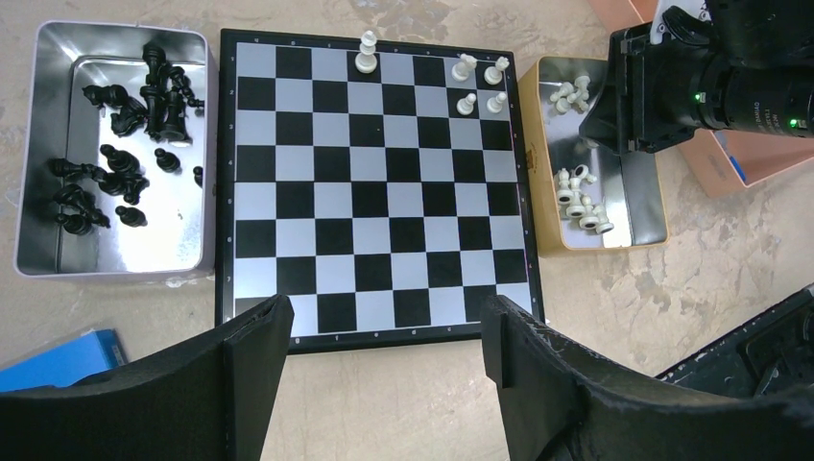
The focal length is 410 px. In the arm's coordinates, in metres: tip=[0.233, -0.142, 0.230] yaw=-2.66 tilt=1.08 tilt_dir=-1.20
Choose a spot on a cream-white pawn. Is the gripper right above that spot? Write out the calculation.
Cream-white pawn: at (492, 74)
Where the gripper would land: (352, 320)
Error right in the picture ≈ 0.127 m
Error up in the picture ≈ 0.236 m
Picture right, in the arm's axes = (cos(yaw), sin(yaw)) = (cos(-2.66), sin(-2.66)) = (-0.886, -0.463)
Picture up, in the arm's axes = (-sin(yaw), cos(yaw)) = (0.463, -0.886)
Move = error right × picture right + error up × picture up = 0.127 × (-0.886, -0.463) + 0.236 × (0.463, -0.886) = (-0.003, -0.268) m
Goal = tip + move = (0.233, -0.142) + (-0.003, -0.268) = (0.230, -0.410) m
Length of the move = √((-0.003)² + (-0.268)²) = 0.268 m
Lined up (within 0.02 m)? 0.268 ≥ 0.02, so no
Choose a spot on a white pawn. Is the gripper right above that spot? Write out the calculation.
White pawn: at (495, 101)
Where the gripper would land: (352, 320)
Error right in the picture ≈ 0.129 m
Error up in the picture ≈ 0.208 m
Picture right, in the arm's axes = (cos(yaw), sin(yaw)) = (cos(-2.66), sin(-2.66)) = (-0.886, -0.463)
Picture up, in the arm's axes = (-sin(yaw), cos(yaw)) = (0.463, -0.886)
Move = error right × picture right + error up × picture up = 0.129 × (-0.886, -0.463) + 0.208 × (0.463, -0.886) = (-0.018, -0.244) m
Goal = tip + move = (0.233, -0.142) + (-0.018, -0.244) = (0.215, -0.386) m
Length of the move = √((-0.018)² + (-0.244)²) = 0.245 m
Lined up (within 0.02 m)? 0.245 ≥ 0.02, so no
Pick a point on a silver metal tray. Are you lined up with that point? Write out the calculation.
Silver metal tray: at (85, 53)
Where the gripper would land: (352, 320)
Error right in the picture ≈ -0.225 m
Error up in the picture ≈ 0.212 m
Picture right, in the arm's axes = (cos(yaw), sin(yaw)) = (cos(-2.66), sin(-2.66)) = (-0.886, -0.463)
Picture up, in the arm's axes = (-sin(yaw), cos(yaw)) = (0.463, -0.886)
Move = error right × picture right + error up × picture up = -0.225 × (-0.886, -0.463) + 0.212 × (0.463, -0.886) = (0.298, -0.084) m
Goal = tip + move = (0.233, -0.142) + (0.298, -0.084) = (0.531, -0.226) m
Length of the move = √(0.298² + (-0.084)²) = 0.310 m
Lined up (within 0.02 m)? 0.310 ≥ 0.02, so no
